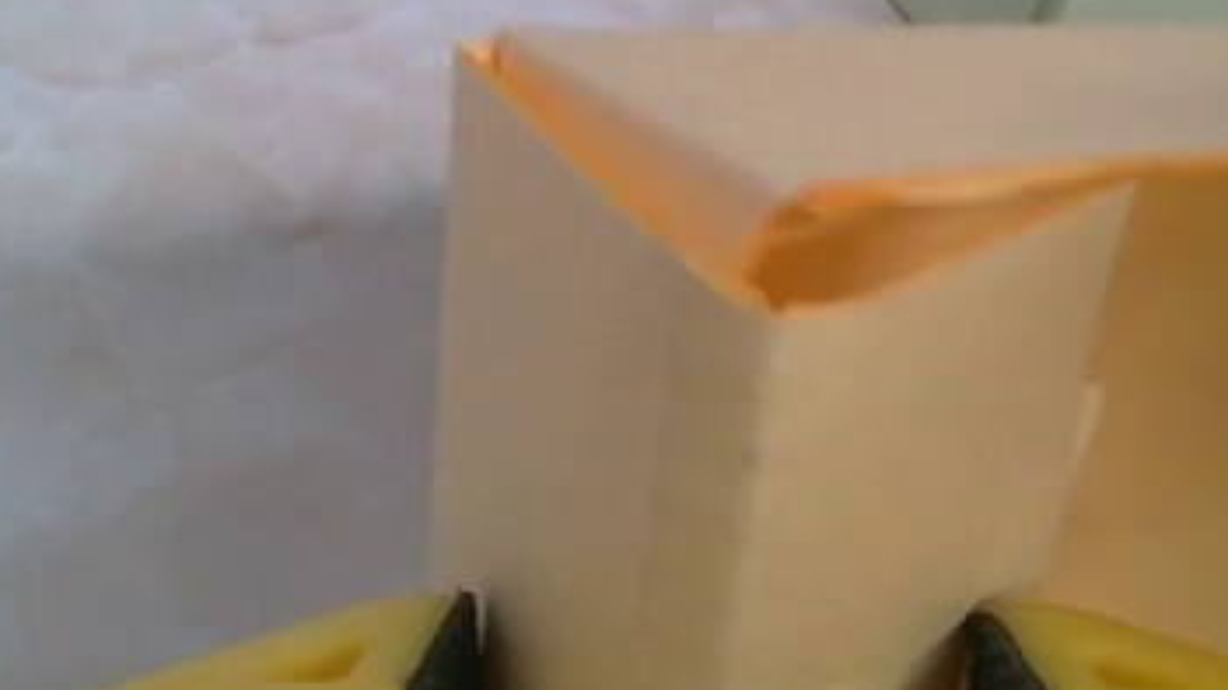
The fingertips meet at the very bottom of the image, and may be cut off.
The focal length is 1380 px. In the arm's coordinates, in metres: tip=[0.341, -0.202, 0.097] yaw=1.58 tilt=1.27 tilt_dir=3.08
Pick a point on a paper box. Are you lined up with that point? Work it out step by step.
Paper box: pixel (778, 432)
Spot straight below the gripper: (730, 665)
Gap right in the picture: about -0.005 m, after correcting for the viewing angle (in raw pixels, the point is right of the landing spot)
Gap up in the picture: about -0.005 m, after correcting for the viewing angle (in raw pixels, the point is above the landing spot)
Picture right, in the arm's axes = (cos(yaw), sin(yaw)) = (cos(1.58), sin(1.58)) = (-0.009, 1.000)
Picture up, in the arm's axes = (-sin(yaw), cos(yaw)) = (-1.000, -0.009)
Move = gap right * picture right + gap up * picture up = -0.005 * (-0.009, 1.000) + (-0.005) * (-1.000, -0.009) = (0.005, -0.005) m
Goal = tip + move = (0.341, -0.202) + (0.005, -0.005) = (0.346, -0.207) m
Distance to move = sqrt(0.005^2 + (-0.005)^2) = 0.007 m
Lined up (within 0.02 m)? 0.007 < 0.02, so yes
